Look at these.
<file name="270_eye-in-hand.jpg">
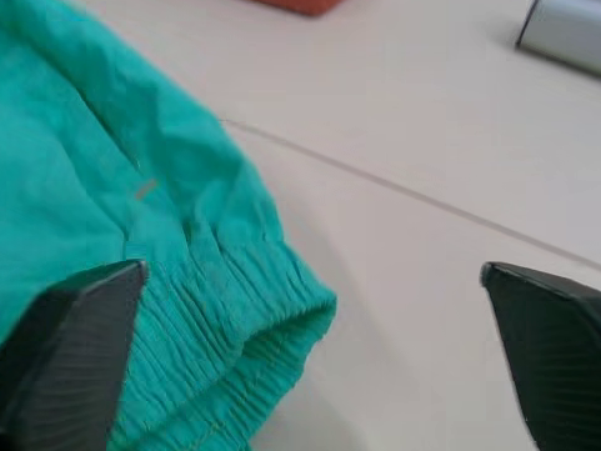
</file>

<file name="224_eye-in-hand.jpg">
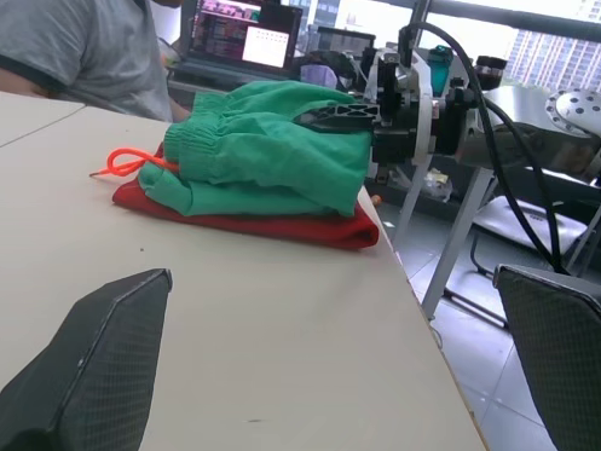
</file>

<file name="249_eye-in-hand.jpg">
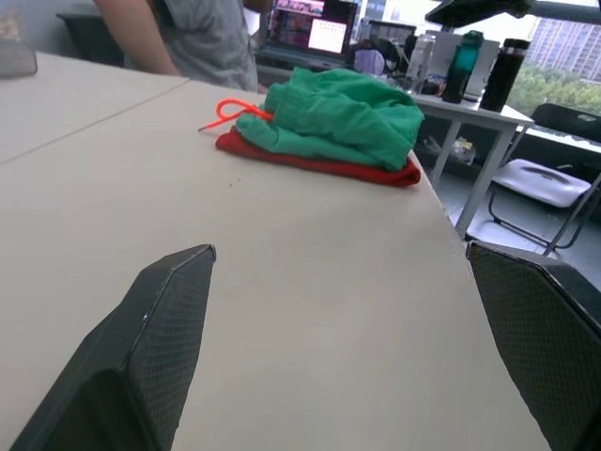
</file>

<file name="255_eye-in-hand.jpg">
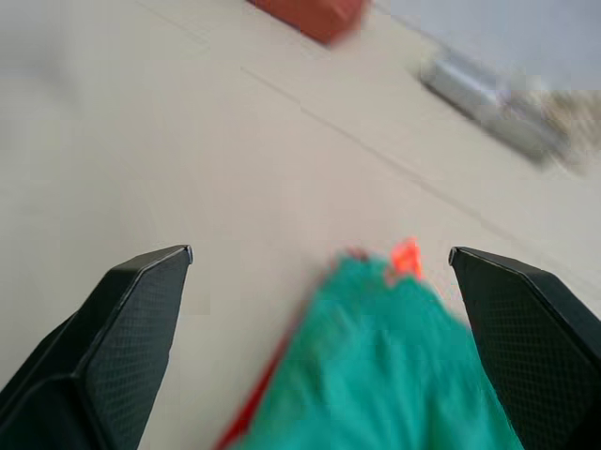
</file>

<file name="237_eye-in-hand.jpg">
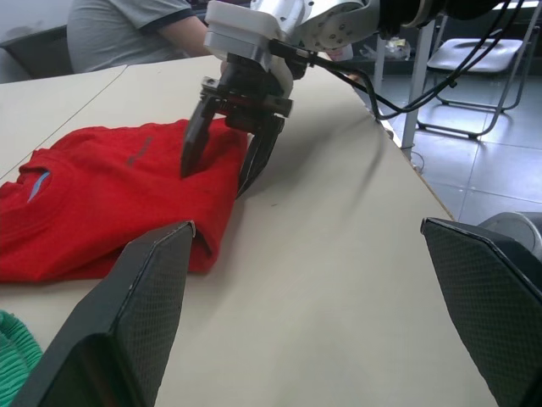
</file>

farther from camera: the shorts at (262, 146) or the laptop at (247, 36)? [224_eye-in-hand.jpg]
The laptop.

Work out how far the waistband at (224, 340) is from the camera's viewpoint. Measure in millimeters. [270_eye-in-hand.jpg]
114 millimetres.

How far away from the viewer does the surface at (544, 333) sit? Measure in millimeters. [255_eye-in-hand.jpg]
65 millimetres.

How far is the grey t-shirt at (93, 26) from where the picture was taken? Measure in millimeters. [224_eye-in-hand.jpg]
827 millimetres.

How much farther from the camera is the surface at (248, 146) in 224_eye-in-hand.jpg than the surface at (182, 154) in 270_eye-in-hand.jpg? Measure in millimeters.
218 millimetres.

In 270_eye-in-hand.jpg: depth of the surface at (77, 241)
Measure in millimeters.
140 millimetres.

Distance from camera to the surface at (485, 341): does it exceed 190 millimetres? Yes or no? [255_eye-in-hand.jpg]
No.

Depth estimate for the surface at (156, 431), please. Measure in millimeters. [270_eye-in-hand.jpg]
104 millimetres.

